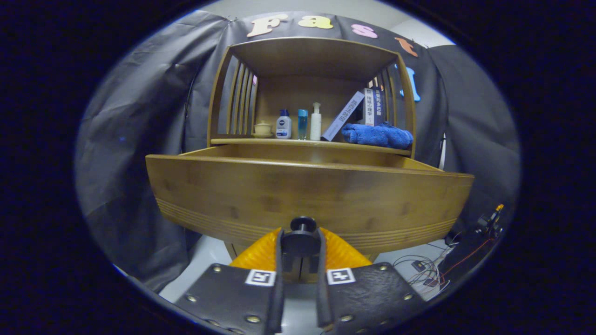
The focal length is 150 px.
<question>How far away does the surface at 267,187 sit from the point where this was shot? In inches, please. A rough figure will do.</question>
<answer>6 inches</answer>
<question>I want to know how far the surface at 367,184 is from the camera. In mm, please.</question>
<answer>152 millimetres</answer>
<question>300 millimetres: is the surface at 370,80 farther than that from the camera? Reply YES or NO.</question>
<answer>YES</answer>
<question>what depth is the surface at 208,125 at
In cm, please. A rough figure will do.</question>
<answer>34 centimetres</answer>
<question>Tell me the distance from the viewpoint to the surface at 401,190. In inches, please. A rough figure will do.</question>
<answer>6 inches</answer>
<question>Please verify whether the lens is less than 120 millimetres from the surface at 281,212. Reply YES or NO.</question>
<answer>NO</answer>
